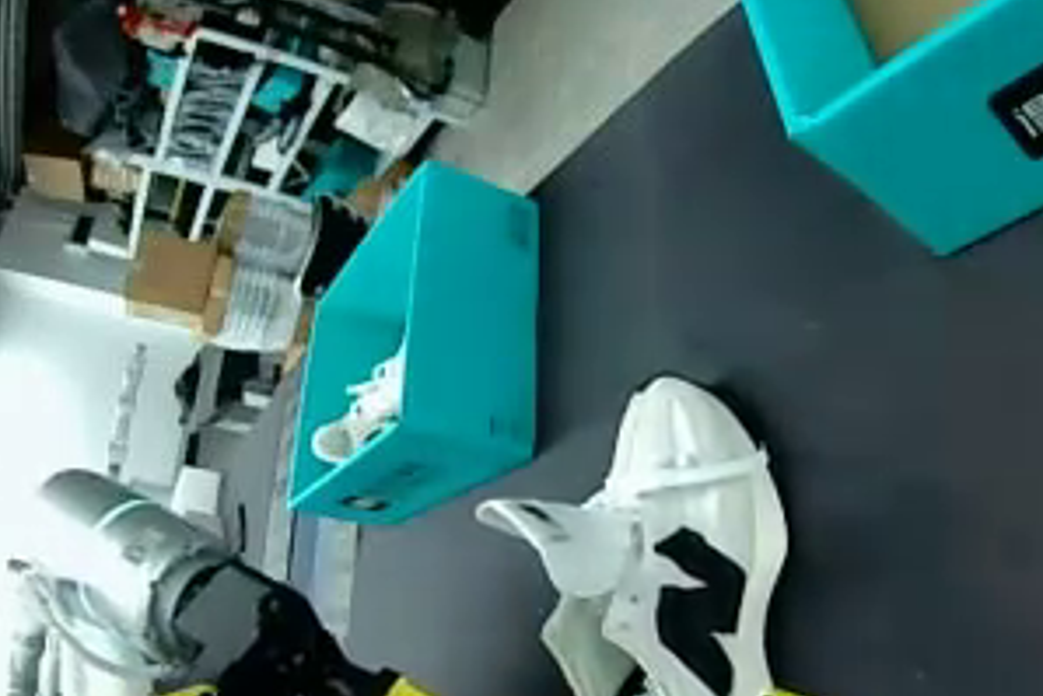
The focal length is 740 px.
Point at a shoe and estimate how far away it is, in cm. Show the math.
Position in the image: (663, 568)
Endpoints: (544, 642), (774, 579)
Apparent span = sqrt((774 - 544)^2 + (642 - 579)^2) = 238 px
Physical span: about 13.8 cm
Depth = focal length * physical span / apparent span = 740 * 13.8 / 238 = 42.9 cm
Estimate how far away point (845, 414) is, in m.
0.391
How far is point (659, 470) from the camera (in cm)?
42.1
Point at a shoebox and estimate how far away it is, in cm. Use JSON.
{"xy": [435, 288], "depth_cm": 67.5}
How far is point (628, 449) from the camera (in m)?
0.471
